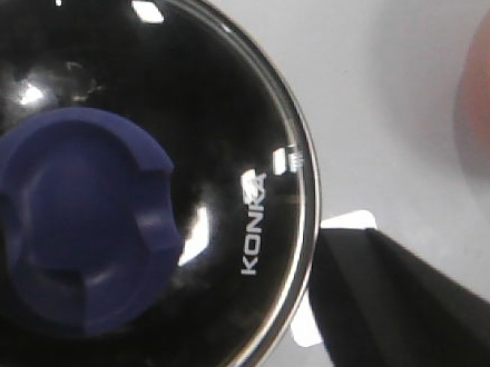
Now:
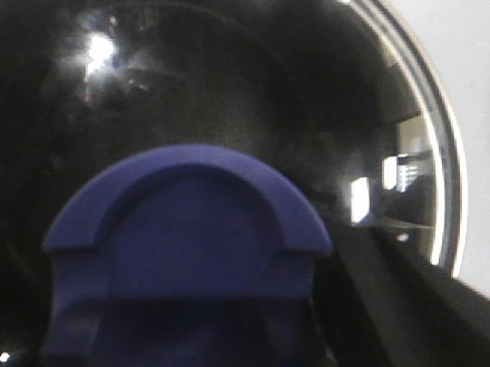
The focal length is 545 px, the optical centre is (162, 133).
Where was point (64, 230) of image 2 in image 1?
out of view
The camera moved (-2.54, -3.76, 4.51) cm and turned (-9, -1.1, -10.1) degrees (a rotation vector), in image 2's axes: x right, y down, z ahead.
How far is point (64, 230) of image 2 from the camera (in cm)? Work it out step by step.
Same point in image 1: out of view, so can't triangulate
Depth by eye ≈ 10.2 cm
